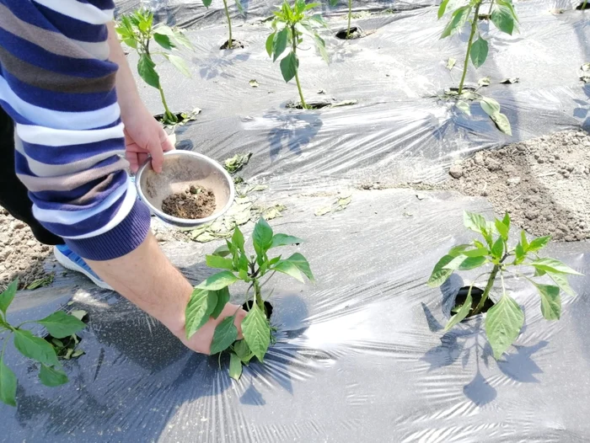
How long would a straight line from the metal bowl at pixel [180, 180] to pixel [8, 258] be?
40 centimeters
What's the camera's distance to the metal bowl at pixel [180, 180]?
117 centimeters
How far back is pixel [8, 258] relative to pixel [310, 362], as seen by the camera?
28 centimeters
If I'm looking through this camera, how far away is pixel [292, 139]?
149 centimeters
